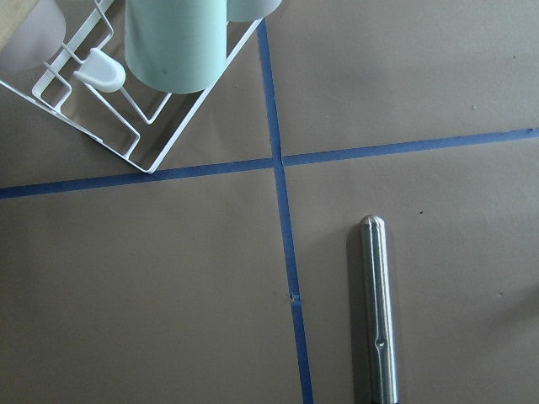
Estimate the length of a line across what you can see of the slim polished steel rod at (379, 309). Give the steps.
True size ≈ 2.2 cm
Endpoints: (368, 310), (392, 309)
Size in pixels = √((392 − 368)² + (310 − 309)²) = 24 px
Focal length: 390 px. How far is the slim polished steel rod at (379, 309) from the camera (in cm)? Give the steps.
Depth = focal length × true size ÷ size in pixels = 390 × 2.2 ÷ 24 = 35.8 cm
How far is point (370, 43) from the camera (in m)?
0.394
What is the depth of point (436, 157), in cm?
39.3
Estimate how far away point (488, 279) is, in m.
0.391
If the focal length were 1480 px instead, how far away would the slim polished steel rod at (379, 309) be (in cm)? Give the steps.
Depth = focal length × true size ÷ size in pixels = 1480 × 2.2 ÷ 24 = 135.7 cm
